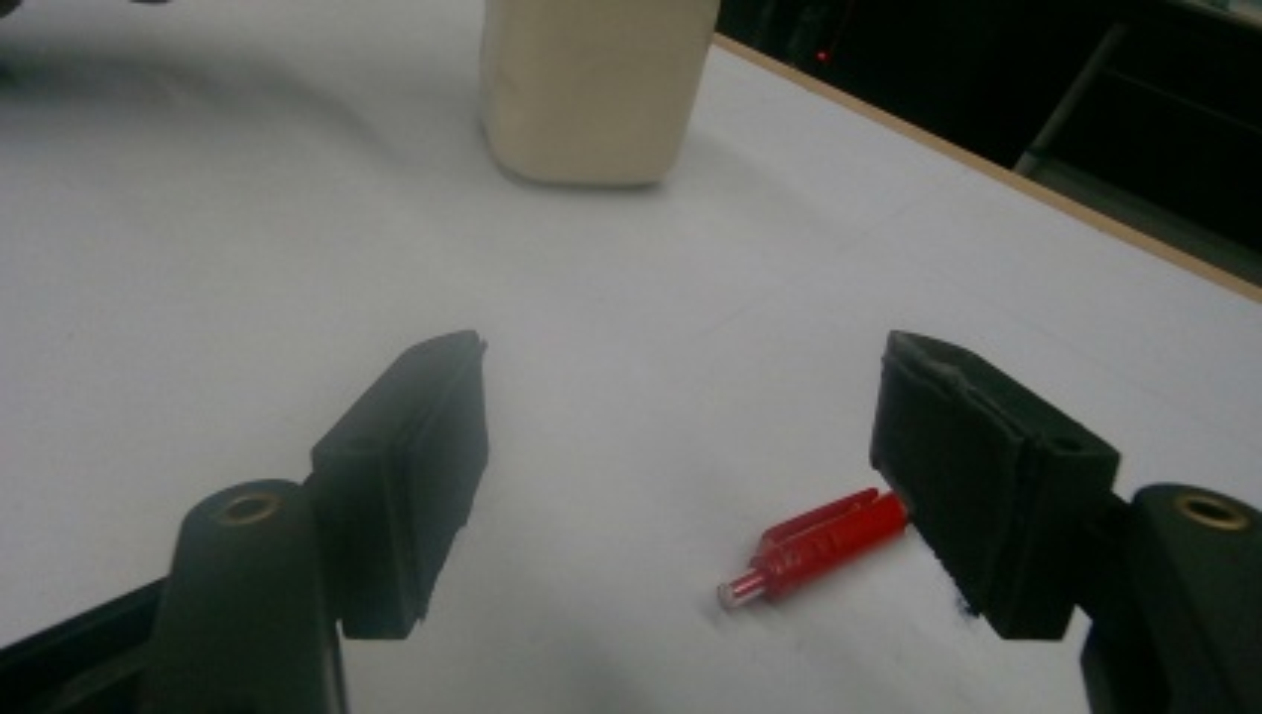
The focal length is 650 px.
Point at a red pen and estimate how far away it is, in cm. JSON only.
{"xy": [817, 542], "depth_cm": 15.2}
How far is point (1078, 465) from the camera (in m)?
0.067
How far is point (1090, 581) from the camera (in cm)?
6.8
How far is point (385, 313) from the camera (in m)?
0.195
